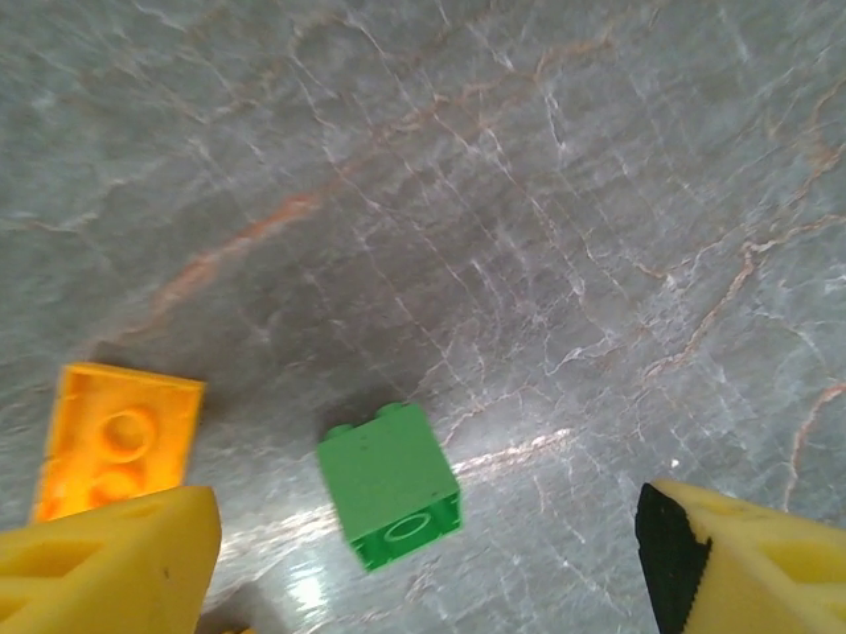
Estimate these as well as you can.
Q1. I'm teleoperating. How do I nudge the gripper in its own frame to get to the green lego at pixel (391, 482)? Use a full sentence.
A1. The fingertips will meet the green lego at pixel (391, 482) after a gripper-frame move of 0.008 metres to the left, 0.024 metres down and 0.033 metres forward.

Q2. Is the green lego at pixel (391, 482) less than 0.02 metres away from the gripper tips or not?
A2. no

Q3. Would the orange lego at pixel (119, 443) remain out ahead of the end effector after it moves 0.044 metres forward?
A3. no

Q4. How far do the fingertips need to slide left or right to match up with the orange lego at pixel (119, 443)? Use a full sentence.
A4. The side offset from the fingertips to the orange lego at pixel (119, 443) works out to 0.077 metres to the left.

